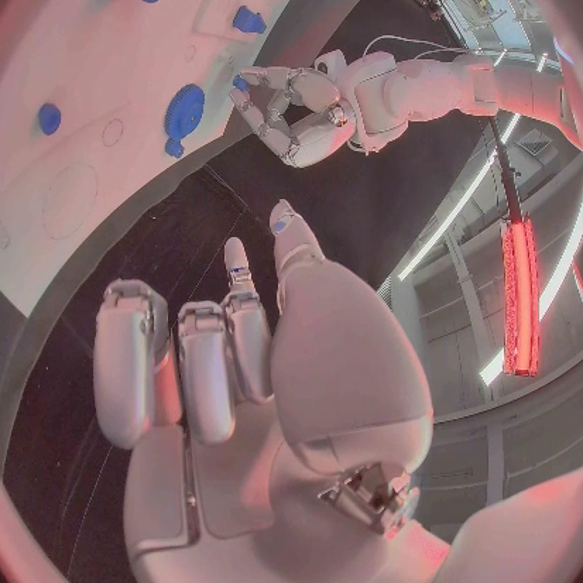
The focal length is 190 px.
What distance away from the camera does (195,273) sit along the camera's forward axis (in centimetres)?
67.8

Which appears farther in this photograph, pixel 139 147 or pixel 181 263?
pixel 181 263

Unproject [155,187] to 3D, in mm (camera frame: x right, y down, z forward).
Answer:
(-209, -128, 233)

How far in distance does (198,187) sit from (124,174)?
0.704 m

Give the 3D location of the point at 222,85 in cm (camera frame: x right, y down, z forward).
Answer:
(-10.2, -24.3, 20.6)

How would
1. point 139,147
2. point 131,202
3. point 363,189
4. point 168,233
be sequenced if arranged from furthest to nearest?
point 363,189, point 168,233, point 131,202, point 139,147

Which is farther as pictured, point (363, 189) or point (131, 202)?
point (363, 189)

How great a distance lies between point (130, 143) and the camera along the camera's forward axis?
0.434 ft

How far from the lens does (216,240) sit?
76.1cm

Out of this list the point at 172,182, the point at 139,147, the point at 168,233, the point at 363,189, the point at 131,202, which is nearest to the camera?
the point at 139,147

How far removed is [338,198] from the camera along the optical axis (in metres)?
0.821

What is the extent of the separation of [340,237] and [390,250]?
0.286 m

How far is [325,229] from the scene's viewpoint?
0.919 m

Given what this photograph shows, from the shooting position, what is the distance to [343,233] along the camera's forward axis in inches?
36.27

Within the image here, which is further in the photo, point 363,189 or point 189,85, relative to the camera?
point 363,189

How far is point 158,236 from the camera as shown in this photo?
1.987 feet

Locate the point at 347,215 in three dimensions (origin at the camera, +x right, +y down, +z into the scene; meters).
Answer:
(0.270, -0.289, 0.859)

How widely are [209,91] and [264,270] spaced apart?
68.9 cm

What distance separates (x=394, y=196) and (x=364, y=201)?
15.0cm

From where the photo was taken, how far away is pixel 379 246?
0.939 m

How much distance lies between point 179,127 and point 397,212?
3.042 feet

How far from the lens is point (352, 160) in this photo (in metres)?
0.726

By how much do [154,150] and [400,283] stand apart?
2476mm
